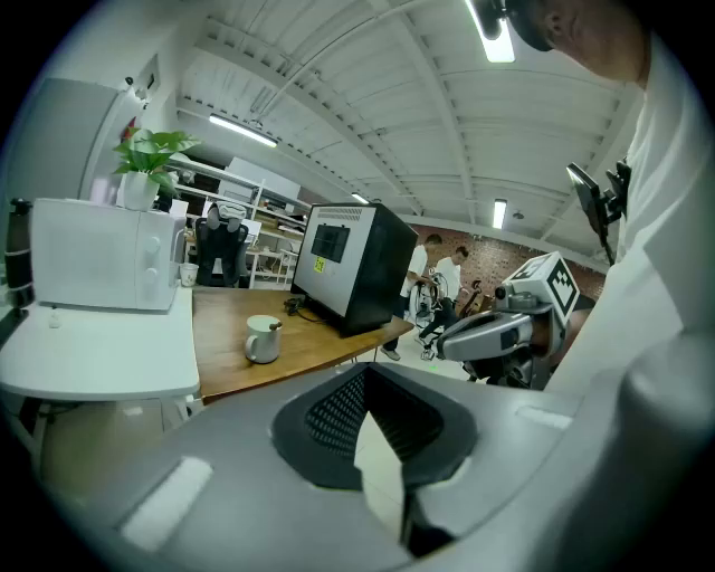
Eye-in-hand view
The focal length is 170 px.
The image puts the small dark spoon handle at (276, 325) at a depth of 34.3cm.
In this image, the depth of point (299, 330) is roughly 56.7cm.
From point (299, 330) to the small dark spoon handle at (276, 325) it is 23.7cm.
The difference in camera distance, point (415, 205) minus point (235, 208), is 279.0cm.
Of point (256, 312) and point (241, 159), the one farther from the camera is point (241, 159).
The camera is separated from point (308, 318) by 66.4cm.
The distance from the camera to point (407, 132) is 184.8cm.
